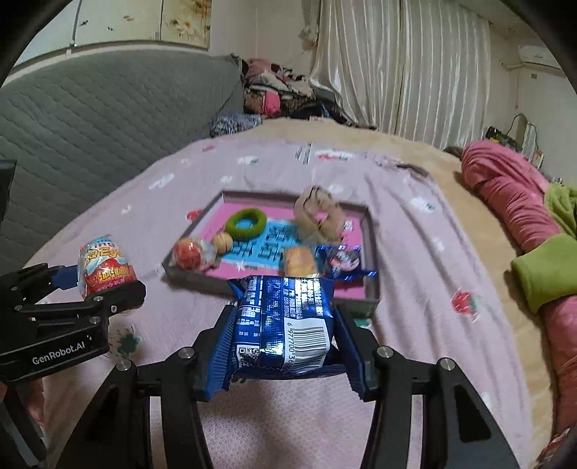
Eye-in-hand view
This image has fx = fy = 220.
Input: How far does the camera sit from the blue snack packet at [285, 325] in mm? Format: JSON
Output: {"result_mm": 101}
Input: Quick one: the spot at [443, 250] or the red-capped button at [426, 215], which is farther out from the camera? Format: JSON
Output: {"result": null}
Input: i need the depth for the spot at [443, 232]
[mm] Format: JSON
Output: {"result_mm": 387}
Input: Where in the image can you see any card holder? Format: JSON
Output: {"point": null}
